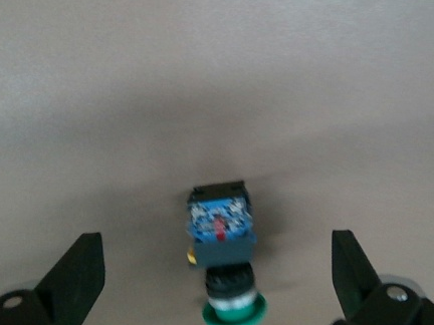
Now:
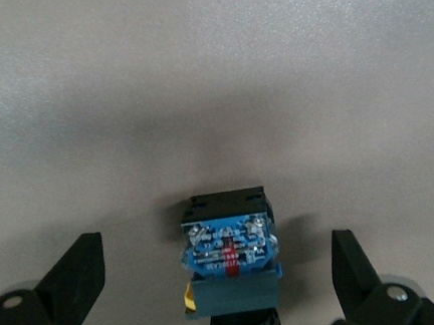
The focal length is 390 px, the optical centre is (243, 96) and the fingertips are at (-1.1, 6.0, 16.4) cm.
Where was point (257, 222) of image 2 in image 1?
[238, 204]
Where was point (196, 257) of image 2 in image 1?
[196, 227]
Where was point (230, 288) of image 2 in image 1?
[219, 249]
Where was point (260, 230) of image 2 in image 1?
[240, 210]
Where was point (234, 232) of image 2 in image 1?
[222, 210]
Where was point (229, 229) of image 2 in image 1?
[218, 209]
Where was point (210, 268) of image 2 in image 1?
[206, 234]
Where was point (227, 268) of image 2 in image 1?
[217, 235]
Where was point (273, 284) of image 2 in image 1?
[249, 246]
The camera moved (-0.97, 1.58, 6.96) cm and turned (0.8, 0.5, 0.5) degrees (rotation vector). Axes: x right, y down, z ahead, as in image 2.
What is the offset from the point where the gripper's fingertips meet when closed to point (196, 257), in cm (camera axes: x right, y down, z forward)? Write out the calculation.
In image 1: (196, 227)
Lens distortion: small
Corrected for the turn = (196, 227) rotated by (-0.8, -0.5, -0.5) degrees = (193, 234)
Parallax in y = 234 - 257 = -23 px
Pixels from centre = 234 - 96 = 138 px
Depth = (focal length * move down - pixels from centre * move ahead) / parallax = (390 * 1.58 - 138 * 6.96) / (-23) = (616.2 - 960.48) / (-23) = -344.28 / (-23) = 15.0 cm
Right of the camera = (x - centre x) * depth / focal length = (196 - 243) * 15.0 / 390 = -1.8 cm
Down from the camera = (y - centre y) * depth / focal length = (257 - 96) * 15.0 / 390 = 6.2 cm
From the fingertips = (right, down, depth) - fingertips = (-1.8, 6.2, 15.0) - (-1.1, 6.0, 16.4) = (-0.7, 0.2, -1.4) cm
Is that point where the fingertips would close? yes
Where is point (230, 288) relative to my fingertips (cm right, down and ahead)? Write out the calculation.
In image 1: (219, 249)
Lens distortion: small
Corrected for the turn = (219, 249) rotated by (-0.8, -0.5, -0.5) degrees = (217, 256)
Parallax in y = 256 - 288 = -32 px
Pixels from centre = 256 - 96 = 160 px
Depth = (focal length * move down - pixels from centre * move ahead) / parallax = (390 * 1.58 - 160 * 6.96) / (-32) = (616.2 - 1113.6) / (-32) = -497.4 / (-32) = 15.5 cm
Right of the camera = (x - centre x) * depth / focal length = (230 - 243) * 15.5 / 390 = -0.5 cm
Down from the camera = (y - centre y) * depth / focal length = (288 - 96) * 15.5 / 390 = 7.6 cm
From the fingertips = (right, down, depth) - fingertips = (-0.5, 7.6, 15.5) - (-1.1, 6.0, 16.4) = (0.6, 1.6, -0.9) cm
Is that point where the fingertips would close? maybe
